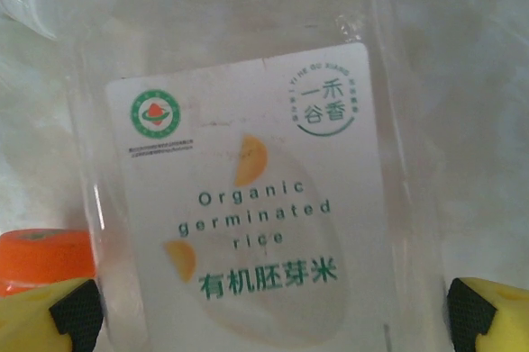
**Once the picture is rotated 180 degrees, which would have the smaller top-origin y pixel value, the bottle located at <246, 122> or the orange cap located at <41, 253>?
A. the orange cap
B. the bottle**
A. the orange cap

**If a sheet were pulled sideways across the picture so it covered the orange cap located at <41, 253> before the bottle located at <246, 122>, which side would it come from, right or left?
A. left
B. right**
A. left

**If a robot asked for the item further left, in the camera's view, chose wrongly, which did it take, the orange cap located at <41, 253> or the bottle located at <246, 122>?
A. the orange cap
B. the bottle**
B. the bottle

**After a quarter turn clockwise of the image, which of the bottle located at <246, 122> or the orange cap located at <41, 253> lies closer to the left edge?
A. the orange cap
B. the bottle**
A. the orange cap

